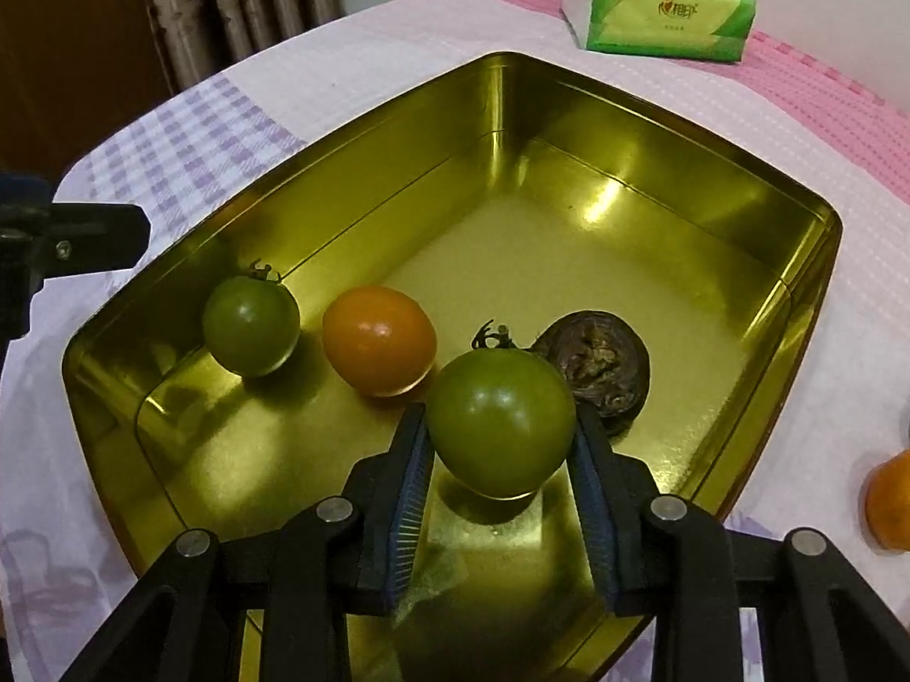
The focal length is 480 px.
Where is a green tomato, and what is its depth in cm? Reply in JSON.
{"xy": [498, 405], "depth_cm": 9.8}
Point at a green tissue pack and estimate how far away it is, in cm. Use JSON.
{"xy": [620, 2], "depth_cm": 28.1}
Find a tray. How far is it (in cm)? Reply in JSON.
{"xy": [520, 193], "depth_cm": 21.9}
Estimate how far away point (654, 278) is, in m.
0.189
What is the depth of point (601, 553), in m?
0.075
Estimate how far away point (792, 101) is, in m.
0.287
